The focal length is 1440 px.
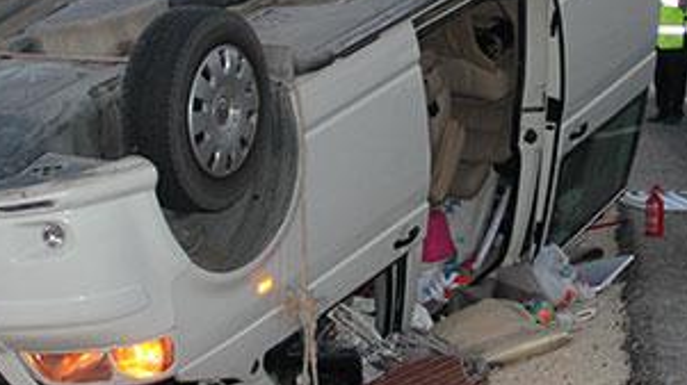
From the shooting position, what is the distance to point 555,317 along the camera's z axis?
635cm

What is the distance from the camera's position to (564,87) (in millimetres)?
6396

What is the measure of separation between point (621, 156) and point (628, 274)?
0.84 metres

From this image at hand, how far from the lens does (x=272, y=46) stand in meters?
4.89

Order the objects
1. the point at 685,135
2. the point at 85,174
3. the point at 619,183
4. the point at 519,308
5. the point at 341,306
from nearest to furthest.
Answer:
the point at 85,174 → the point at 341,306 → the point at 519,308 → the point at 619,183 → the point at 685,135

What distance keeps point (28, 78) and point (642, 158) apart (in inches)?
277

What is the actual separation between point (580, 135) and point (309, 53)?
7.30 feet

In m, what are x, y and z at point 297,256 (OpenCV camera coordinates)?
(-0.15, 0.21, 4.83)

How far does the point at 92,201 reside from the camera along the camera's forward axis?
4135 mm

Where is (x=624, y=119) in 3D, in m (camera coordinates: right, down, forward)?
(1.45, -0.38, 7.36)

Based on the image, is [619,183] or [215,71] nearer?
[215,71]

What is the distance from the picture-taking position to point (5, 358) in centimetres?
441

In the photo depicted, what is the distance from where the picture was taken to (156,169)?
4275mm

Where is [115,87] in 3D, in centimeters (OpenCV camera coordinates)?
(-77, -35, 485)

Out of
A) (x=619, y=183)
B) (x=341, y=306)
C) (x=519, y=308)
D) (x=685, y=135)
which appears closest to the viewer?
(x=341, y=306)

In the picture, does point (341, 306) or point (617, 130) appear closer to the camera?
point (341, 306)

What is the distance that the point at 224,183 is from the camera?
4.52 metres

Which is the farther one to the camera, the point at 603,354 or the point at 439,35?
the point at 439,35

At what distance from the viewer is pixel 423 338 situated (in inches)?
229

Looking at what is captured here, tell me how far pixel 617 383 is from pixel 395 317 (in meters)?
0.94

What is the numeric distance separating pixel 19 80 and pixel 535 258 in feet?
9.09

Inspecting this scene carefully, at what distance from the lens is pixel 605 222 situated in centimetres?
831

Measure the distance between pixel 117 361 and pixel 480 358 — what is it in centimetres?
191
